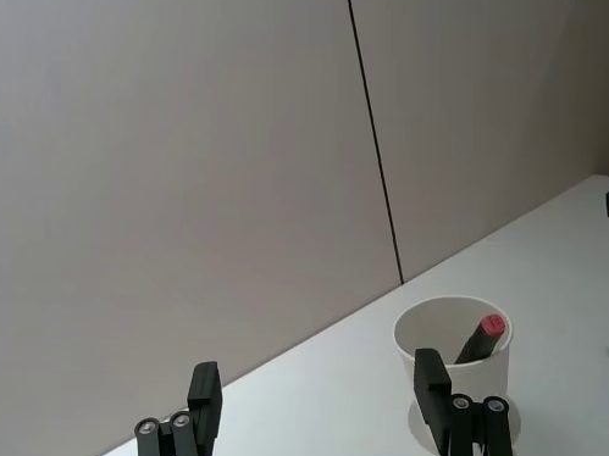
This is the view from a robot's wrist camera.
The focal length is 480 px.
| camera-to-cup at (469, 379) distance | 33.1 centimetres |
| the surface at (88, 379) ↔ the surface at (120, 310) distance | 7.4 centimetres |
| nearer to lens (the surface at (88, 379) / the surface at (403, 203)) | The surface at (88, 379) |
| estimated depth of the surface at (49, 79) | 38.6 centimetres |
